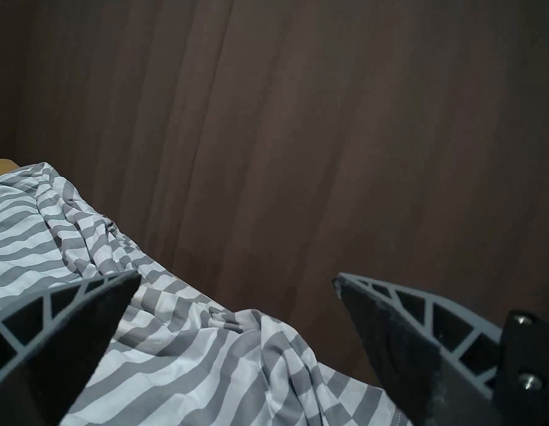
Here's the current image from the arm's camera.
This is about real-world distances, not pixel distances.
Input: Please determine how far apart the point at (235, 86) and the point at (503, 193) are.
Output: 750mm
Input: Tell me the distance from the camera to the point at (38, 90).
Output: 1545mm
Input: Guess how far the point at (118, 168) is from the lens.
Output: 1194mm
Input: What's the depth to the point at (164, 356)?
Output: 225mm
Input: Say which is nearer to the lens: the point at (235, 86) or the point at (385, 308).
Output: the point at (385, 308)
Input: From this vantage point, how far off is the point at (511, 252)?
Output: 605mm
